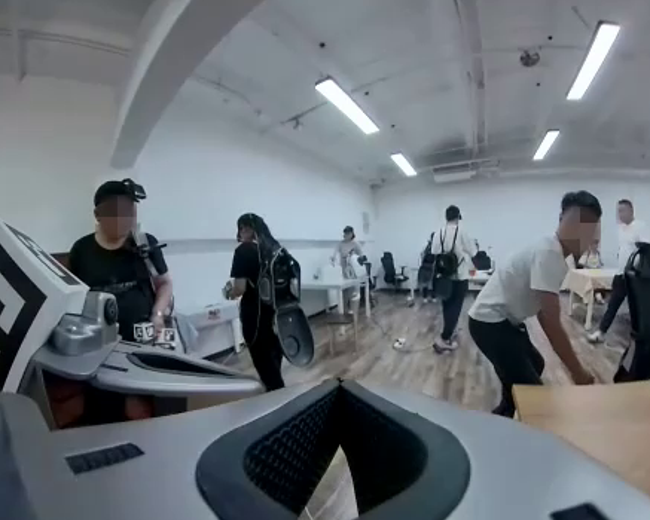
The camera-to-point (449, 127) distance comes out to 3.53 meters.
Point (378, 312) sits 4.29 meters from the camera.
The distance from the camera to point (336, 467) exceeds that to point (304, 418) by 0.93 meters.
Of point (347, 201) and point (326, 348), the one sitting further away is point (347, 201).
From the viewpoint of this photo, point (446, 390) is 1.61 meters away.
